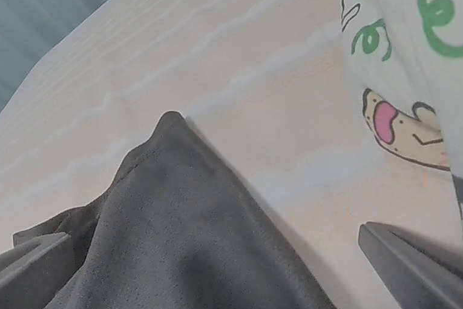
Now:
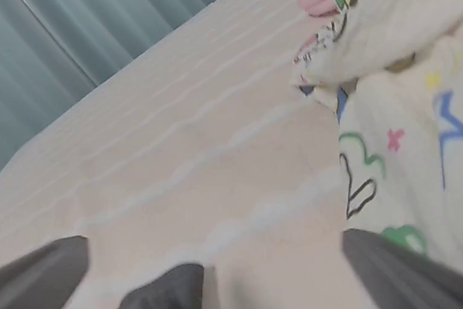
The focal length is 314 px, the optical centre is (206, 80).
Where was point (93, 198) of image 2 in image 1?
[120, 78]
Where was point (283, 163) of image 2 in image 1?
[295, 23]
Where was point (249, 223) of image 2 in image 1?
[264, 68]
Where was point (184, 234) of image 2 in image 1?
[206, 86]
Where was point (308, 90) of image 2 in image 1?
out of view
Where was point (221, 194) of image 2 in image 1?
[239, 52]
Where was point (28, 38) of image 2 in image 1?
out of view
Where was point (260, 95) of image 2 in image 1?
out of view
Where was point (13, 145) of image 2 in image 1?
[32, 61]
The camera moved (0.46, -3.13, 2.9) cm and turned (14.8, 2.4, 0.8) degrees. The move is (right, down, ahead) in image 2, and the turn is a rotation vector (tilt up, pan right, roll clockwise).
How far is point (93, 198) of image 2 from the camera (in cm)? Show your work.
Match in image 1: (120, 78)
Lens distortion: too large to triangulate
Depth ≈ 28.7 cm
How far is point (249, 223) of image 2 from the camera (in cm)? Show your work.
Match in image 1: (264, 68)
Lens distortion: too large to triangulate
Depth ≈ 14.6 cm
